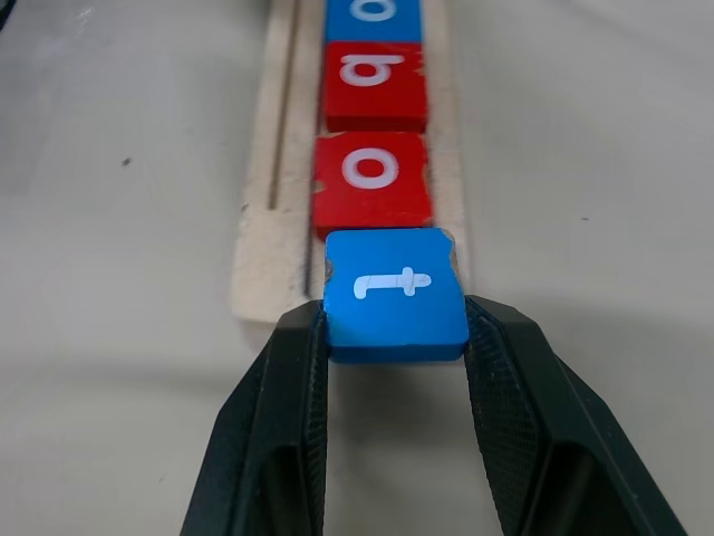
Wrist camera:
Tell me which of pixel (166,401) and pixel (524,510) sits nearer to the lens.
Pixel (524,510).

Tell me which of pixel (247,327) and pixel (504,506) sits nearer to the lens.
Pixel (504,506).

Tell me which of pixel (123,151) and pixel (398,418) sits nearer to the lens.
Pixel (398,418).

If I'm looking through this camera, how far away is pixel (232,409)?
2.6 inches.

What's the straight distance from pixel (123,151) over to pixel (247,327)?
2.9 inches.

